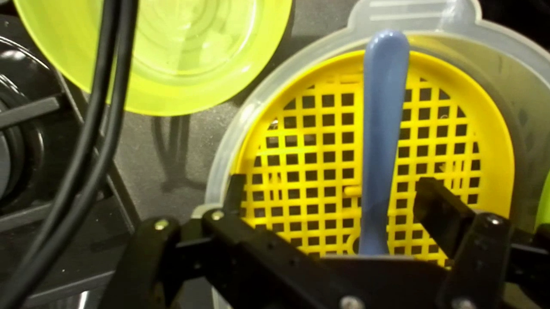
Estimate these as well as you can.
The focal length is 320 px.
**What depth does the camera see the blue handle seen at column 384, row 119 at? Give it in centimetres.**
It's 14 cm away.

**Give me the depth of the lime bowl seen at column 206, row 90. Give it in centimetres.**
Close to 18 cm.

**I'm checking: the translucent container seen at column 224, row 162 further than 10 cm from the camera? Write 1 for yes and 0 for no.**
1

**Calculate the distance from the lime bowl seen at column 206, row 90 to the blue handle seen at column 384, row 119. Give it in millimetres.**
I get 96 mm.

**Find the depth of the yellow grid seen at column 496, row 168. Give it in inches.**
Its depth is about 7 in.

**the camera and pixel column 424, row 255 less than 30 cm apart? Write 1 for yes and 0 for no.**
1

